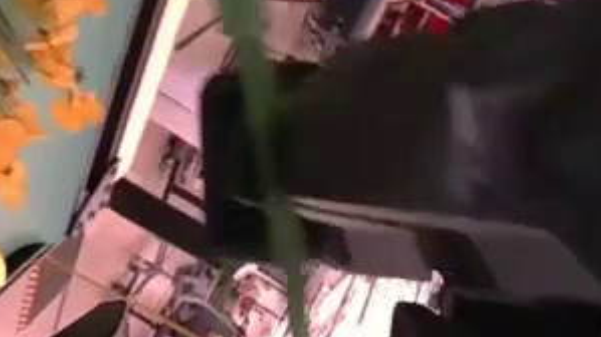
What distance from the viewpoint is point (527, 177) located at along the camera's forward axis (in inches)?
5.65

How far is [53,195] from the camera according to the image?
47.9cm

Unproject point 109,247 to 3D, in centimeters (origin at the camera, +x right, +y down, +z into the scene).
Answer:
(-125.6, 51.8, 411.9)

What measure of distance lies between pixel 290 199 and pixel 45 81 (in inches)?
9.78

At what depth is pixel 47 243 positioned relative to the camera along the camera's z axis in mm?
516

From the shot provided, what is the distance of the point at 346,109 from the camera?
0.133m

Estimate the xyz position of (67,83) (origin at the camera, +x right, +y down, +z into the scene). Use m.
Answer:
(-0.126, -0.046, 0.340)

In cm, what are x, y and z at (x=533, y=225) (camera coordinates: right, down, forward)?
(4.7, 1.2, 14.1)

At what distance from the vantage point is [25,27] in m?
0.309

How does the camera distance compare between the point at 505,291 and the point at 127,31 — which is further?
the point at 127,31

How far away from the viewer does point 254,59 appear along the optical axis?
0.124 metres

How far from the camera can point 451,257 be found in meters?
0.158

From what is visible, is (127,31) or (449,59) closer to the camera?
(449,59)

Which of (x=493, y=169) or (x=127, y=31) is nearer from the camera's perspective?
(x=493, y=169)

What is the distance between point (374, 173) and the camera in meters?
0.134

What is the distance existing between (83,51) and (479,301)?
30.5 cm

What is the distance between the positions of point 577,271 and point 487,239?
0.061 feet

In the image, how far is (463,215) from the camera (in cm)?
14.1

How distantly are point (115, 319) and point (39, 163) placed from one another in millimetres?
372

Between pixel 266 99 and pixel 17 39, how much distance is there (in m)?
0.219

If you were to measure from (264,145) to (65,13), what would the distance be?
24.4 cm
